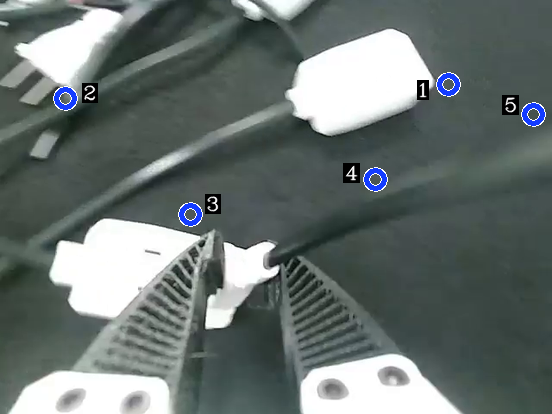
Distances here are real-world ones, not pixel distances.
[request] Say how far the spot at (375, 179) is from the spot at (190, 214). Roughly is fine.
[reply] 0.08 m
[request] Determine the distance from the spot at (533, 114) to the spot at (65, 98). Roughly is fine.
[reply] 0.20 m
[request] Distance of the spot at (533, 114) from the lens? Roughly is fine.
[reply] 0.18 m
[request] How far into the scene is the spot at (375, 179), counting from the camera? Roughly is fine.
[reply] 0.16 m
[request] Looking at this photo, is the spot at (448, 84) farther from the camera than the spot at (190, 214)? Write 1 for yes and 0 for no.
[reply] 1
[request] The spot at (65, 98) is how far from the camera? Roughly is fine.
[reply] 0.16 m
